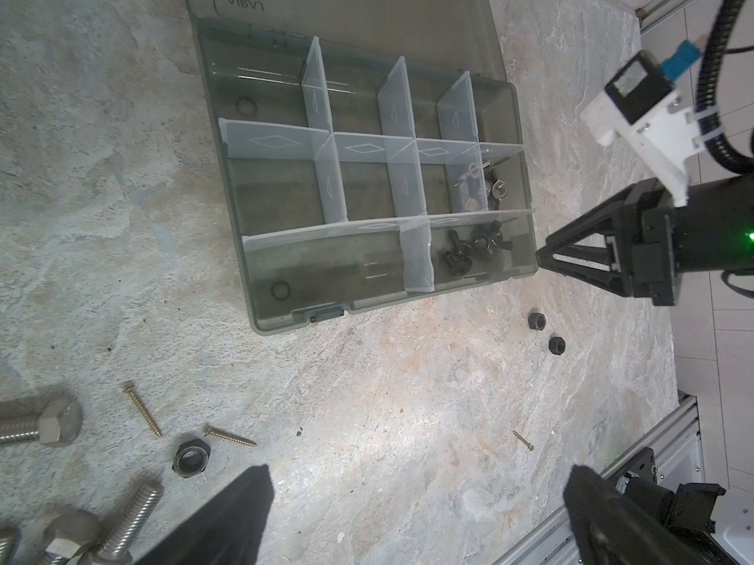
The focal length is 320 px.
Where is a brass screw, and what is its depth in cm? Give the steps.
Location: (128, 389)
Endpoints: (126, 384), (162, 433)
Apparent span = √((162 − 126)² + (433 − 384)²) = 61 px
Real span ≈ 4.1 cm
Depth = focal length × real span ÷ apparent span = 320 × 4.1 ÷ 61 = 21.5 cm
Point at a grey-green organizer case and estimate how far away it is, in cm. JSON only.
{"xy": [357, 138], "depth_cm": 25.2}
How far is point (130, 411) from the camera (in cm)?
22.0
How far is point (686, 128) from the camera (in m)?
0.204
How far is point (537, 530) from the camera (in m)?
0.426
